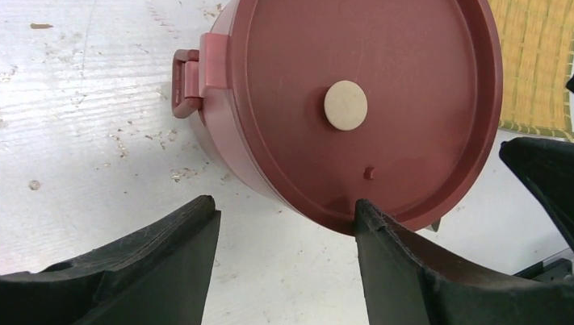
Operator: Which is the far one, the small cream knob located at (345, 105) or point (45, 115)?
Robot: Point (45, 115).
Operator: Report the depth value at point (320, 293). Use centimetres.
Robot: 34.8 cm.
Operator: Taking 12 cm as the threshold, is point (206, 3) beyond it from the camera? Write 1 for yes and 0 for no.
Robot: 1
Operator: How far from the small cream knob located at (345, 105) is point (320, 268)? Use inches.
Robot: 9.3 in.
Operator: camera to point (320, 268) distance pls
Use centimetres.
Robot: 34.5 cm.
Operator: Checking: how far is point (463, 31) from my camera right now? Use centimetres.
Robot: 17.9 cm.
